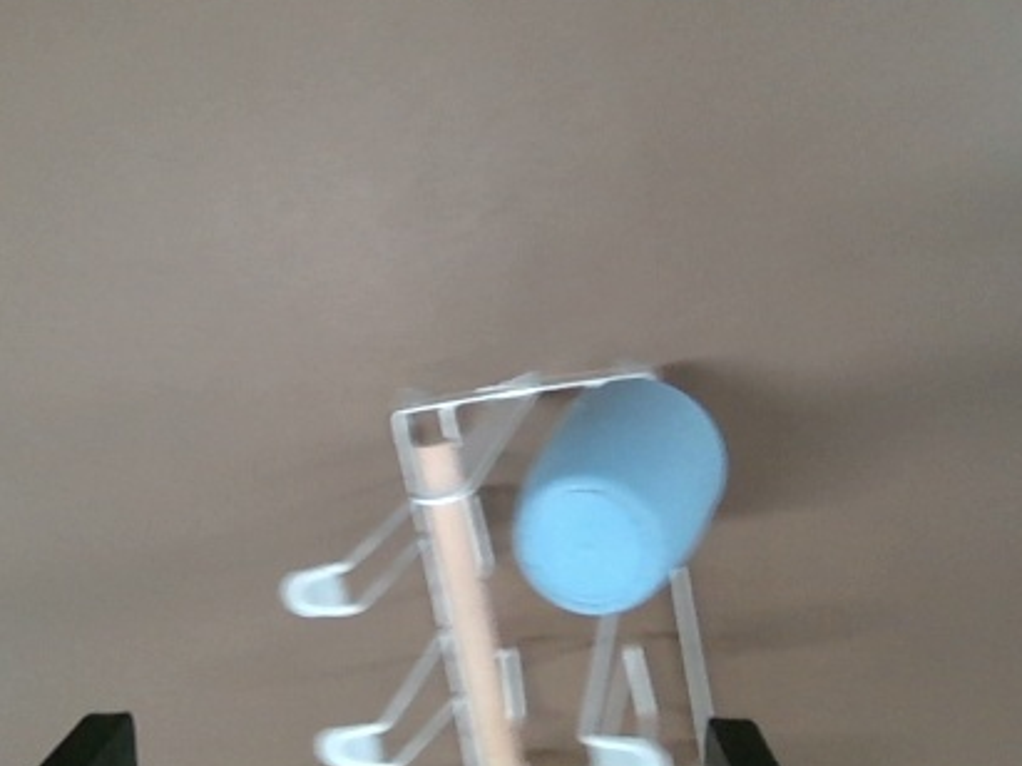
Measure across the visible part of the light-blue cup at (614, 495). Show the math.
Actual span ≈ 7.4 cm
Edge pixels: (542, 452), (697, 545)
Span in pixels = √((697 - 542)² + (545 - 452)²) = 181 px
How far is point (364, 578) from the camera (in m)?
0.543
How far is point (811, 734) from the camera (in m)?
0.506
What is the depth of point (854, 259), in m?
0.453
